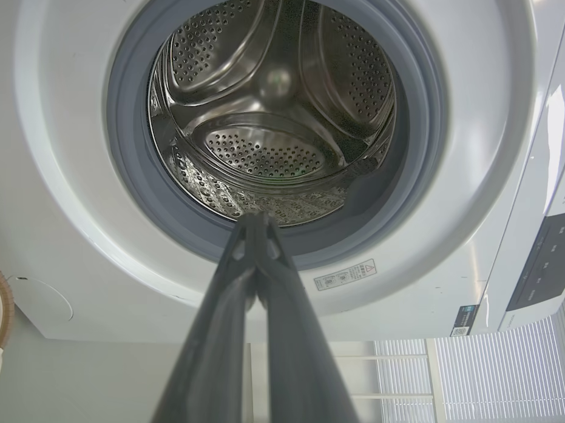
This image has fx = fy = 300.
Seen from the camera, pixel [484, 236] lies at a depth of 34.0 cm.
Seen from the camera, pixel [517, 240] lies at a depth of 34.6 cm.
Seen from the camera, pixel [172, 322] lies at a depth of 44.3 cm.
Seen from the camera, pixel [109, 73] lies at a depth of 27.1 cm.
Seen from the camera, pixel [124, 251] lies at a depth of 39.0 cm.
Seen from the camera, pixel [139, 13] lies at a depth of 24.4 cm.
